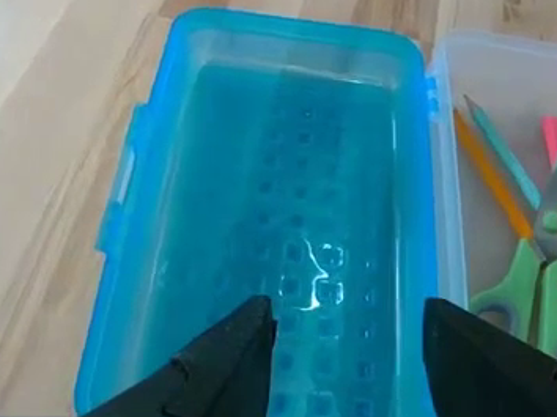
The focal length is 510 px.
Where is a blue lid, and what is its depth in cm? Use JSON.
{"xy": [269, 203], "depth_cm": 25.9}
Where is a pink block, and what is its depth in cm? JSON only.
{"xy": [553, 125], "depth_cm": 29.4}
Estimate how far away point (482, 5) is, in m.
0.347
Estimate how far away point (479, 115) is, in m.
0.289
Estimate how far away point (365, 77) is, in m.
0.297
